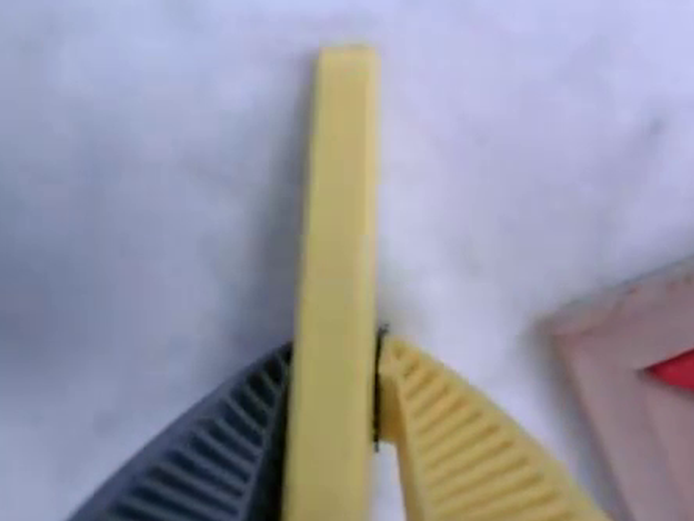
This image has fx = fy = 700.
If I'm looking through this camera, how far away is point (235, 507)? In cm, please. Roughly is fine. roughly 9 cm
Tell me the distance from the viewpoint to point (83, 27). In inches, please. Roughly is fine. roughly 4 in
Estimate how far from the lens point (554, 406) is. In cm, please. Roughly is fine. roughly 12 cm
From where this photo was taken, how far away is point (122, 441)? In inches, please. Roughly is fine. roughly 5 in
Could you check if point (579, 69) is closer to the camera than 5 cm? no
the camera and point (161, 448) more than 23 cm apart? no
